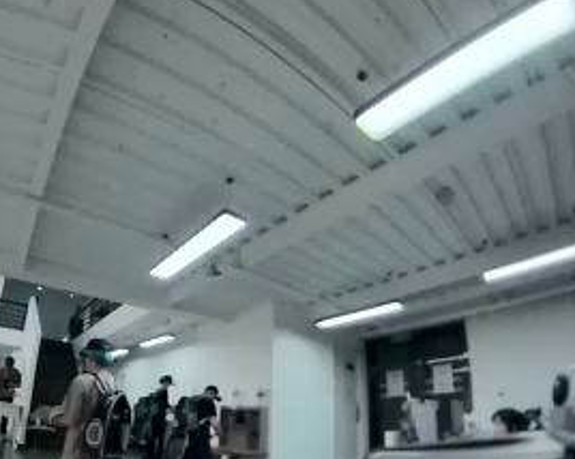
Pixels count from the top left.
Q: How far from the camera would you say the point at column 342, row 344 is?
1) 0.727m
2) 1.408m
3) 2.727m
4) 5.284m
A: 4
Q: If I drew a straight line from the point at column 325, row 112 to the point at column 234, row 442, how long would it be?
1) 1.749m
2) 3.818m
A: 2
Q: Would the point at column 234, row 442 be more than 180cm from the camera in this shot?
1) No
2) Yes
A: 2
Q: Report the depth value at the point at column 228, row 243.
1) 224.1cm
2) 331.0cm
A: 2
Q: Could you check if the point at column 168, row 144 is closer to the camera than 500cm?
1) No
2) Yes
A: 2
